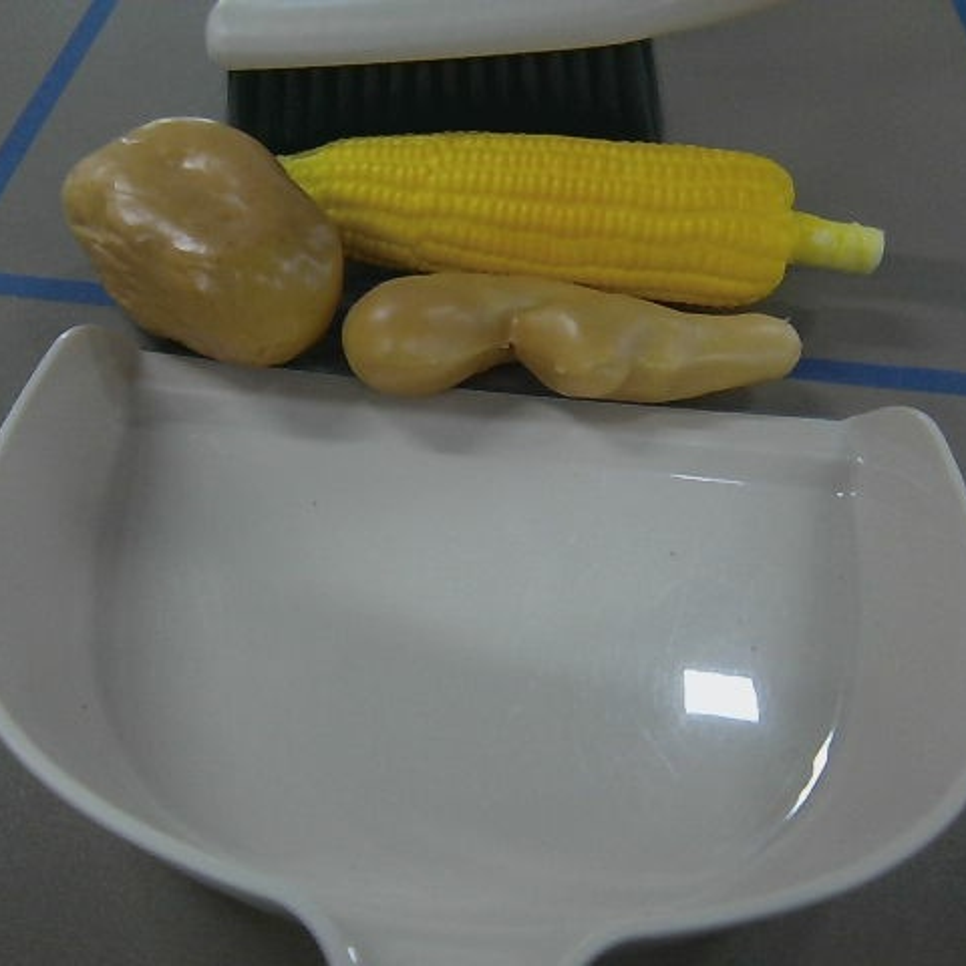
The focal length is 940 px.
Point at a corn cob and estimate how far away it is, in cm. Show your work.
Pixel: (667, 222)
Opposite edges: (572, 279), (589, 140)
Size in the image = √((589 − 572)² + (279 − 140)²) = 140 px
Physical size ≈ 4.1 cm
Depth = focal length × physical size / size in the image = 940 × 4.1 / 140 = 27.5 cm
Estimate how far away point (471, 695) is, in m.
0.229
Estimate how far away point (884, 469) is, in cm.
25.7
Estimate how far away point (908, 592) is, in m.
0.229
